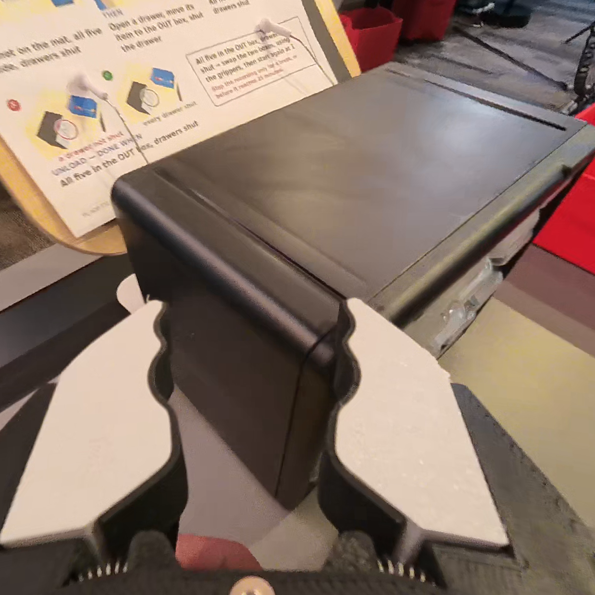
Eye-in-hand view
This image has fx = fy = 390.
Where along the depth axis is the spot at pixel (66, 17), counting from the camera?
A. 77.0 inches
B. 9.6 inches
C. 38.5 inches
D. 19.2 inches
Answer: B
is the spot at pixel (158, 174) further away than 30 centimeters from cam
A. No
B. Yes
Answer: A
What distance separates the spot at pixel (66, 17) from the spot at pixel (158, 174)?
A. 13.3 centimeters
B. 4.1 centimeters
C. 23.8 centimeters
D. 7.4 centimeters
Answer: A
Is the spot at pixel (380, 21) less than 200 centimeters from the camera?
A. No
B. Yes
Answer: A
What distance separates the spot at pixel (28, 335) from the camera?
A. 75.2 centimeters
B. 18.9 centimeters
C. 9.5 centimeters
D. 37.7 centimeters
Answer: D
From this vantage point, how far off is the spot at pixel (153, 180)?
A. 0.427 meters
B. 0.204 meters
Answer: B
